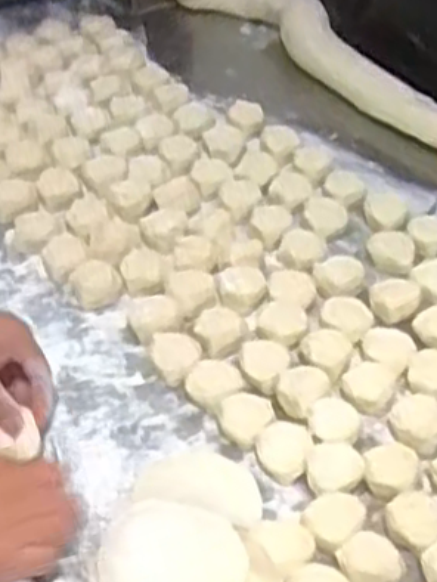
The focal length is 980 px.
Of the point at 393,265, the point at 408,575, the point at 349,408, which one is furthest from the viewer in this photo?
the point at 393,265

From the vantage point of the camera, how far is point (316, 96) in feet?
3.614

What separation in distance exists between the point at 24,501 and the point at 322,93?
655 mm

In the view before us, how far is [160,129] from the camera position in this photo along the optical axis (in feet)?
3.254

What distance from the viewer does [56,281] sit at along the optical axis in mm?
841

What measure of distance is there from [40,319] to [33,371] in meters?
0.114

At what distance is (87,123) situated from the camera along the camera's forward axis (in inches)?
39.33

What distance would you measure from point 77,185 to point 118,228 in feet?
0.221

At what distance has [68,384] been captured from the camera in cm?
76.2

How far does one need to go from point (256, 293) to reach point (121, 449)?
0.181 meters

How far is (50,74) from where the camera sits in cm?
106.2

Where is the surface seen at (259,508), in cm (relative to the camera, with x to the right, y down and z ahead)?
(2.8, 15.0, 67.2)

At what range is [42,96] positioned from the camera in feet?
3.375

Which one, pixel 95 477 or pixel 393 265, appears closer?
pixel 95 477

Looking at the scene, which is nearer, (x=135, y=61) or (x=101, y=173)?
(x=101, y=173)

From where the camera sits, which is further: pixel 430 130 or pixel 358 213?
pixel 430 130

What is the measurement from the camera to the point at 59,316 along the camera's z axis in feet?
2.687

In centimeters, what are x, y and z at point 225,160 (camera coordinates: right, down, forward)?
(0.7, -12.9, 96.2)

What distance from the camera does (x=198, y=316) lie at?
797 mm

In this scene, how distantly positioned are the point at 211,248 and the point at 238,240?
26 millimetres

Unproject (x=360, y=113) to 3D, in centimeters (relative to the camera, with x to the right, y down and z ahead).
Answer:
(16.3, -20.4, 111.2)

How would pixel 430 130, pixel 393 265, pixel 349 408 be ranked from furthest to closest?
pixel 430 130
pixel 393 265
pixel 349 408

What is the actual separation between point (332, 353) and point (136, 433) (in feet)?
0.540
